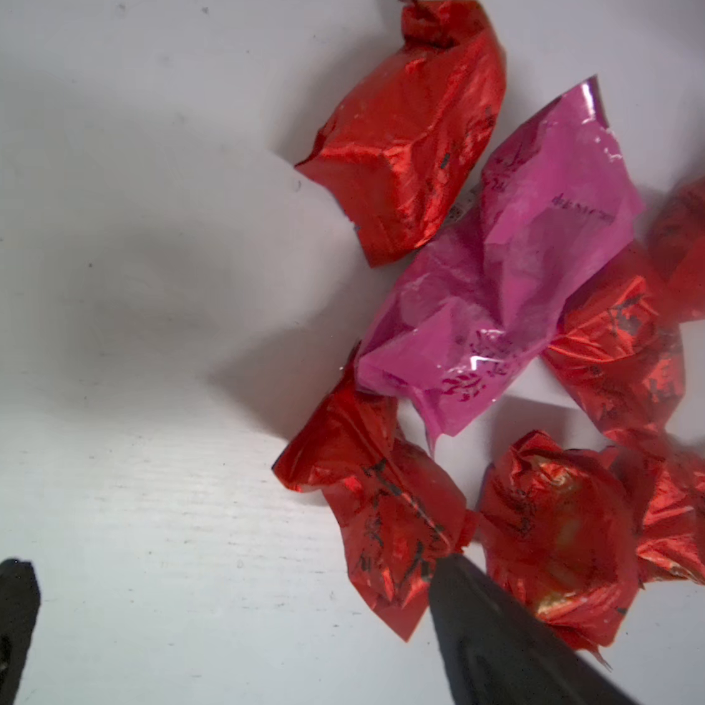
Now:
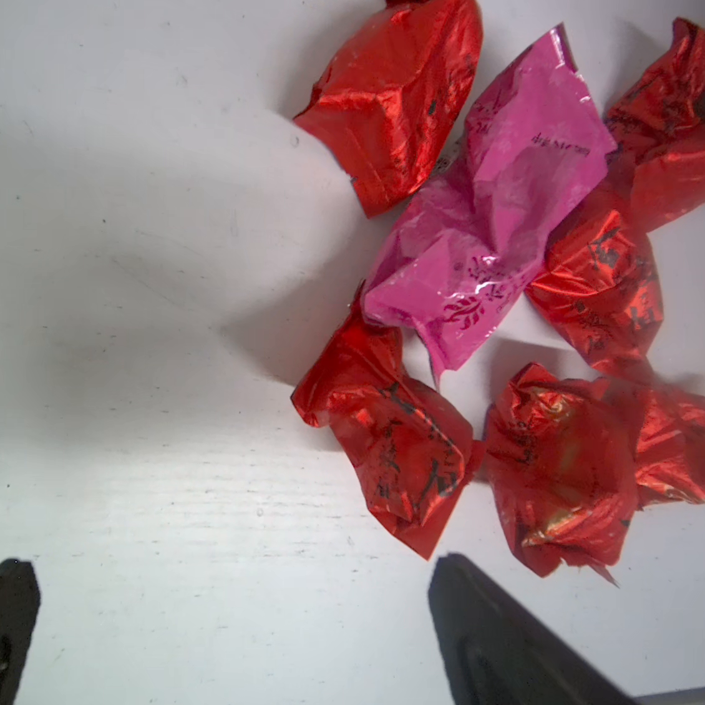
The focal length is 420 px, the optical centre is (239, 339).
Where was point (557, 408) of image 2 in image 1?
[559, 481]
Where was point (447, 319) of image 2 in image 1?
[444, 391]
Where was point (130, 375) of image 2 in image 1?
[111, 423]
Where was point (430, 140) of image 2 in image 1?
[441, 194]
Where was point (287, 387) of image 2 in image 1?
[274, 442]
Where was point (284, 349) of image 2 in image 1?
[274, 400]
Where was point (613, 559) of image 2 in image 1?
[607, 642]
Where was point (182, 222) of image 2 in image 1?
[172, 268]
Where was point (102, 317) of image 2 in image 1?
[84, 364]
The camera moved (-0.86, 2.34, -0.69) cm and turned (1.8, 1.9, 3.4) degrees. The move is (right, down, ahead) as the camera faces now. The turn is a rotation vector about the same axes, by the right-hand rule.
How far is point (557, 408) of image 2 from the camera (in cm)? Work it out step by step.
Match in image 1: (559, 481)
Lens distortion: small, but non-square pixels can throw off triangulation
Depth ≈ 17.7 cm
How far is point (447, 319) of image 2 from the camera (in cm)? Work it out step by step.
Match in image 1: (444, 391)
Lens distortion: small
Corrected for the turn = (444, 391) rotated by (-1.8, -1.9, -3.4) degrees = (431, 392)
Shift in y = 392 - 319 = 73 px
Pixels from centre = 392 - 339 = 53 px
Depth = (focal length * move down - pixels from centre * move ahead) / shift = (420 * 2.34 - 53 * (-0.69)) / 73 = (982.8 - (-36.57)) / 73 = 1019.37 / 73 = 14.0 cm
